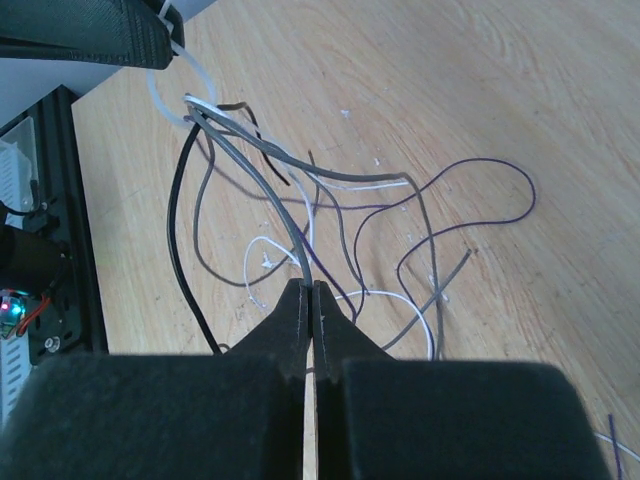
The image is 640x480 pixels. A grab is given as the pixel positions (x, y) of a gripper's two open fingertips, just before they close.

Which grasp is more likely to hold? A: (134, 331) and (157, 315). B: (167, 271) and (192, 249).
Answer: B

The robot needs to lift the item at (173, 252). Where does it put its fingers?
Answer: [[179, 301], [203, 285]]

